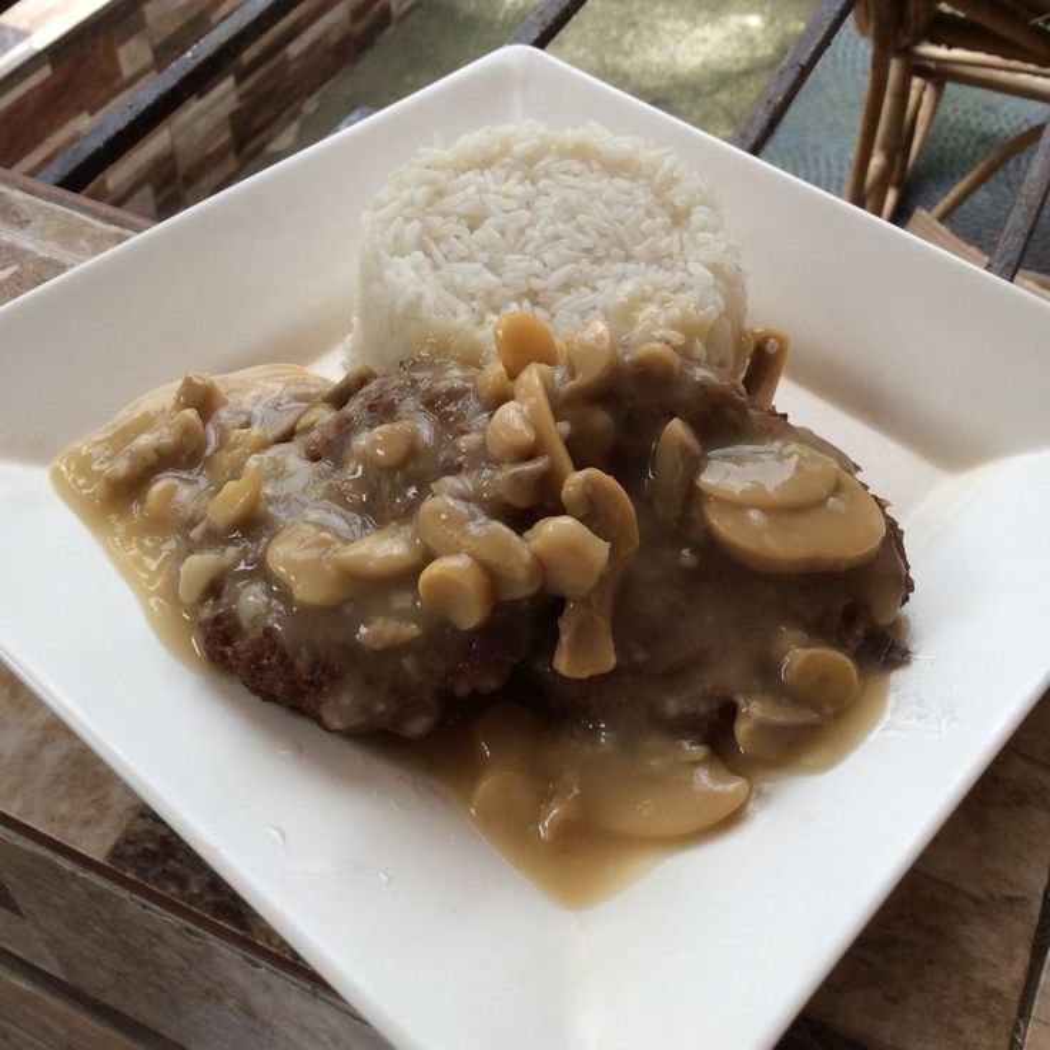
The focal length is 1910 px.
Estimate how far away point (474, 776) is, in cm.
36.4
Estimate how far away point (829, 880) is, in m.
0.328
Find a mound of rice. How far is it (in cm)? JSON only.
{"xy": [545, 247], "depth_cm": 46.3}
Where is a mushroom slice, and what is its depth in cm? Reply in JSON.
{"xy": [597, 605], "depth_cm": 35.0}
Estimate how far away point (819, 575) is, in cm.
36.3
